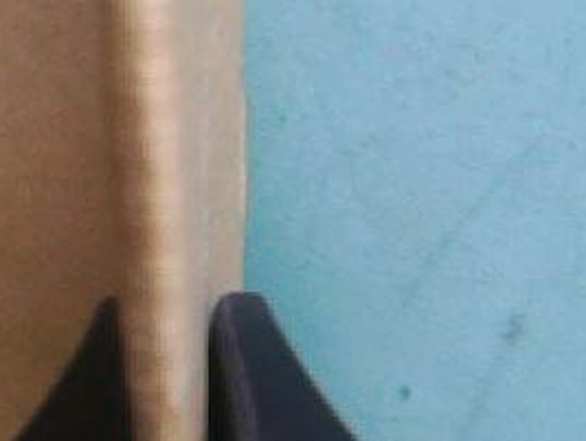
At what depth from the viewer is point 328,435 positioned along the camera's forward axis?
3.70 inches

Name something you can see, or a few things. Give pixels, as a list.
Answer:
- end wall [170, 7]

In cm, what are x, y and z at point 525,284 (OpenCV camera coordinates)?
(7.0, 1.8, 34.4)

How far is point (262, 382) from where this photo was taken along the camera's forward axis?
10.1 cm

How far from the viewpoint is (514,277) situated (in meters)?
0.344

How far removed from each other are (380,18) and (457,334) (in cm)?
9.9

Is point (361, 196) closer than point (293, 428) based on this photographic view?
No

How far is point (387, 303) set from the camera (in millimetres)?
341

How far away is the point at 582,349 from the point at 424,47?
10.2 centimetres

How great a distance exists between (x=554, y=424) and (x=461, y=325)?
0.126 feet

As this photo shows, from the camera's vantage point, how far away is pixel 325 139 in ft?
1.112

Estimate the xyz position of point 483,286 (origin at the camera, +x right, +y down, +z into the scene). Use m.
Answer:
(0.057, 0.019, 0.343)

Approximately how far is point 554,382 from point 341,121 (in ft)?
0.327

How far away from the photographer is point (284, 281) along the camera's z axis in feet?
1.109

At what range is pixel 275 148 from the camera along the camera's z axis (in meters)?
0.338

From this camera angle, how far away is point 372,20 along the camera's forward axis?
340 millimetres
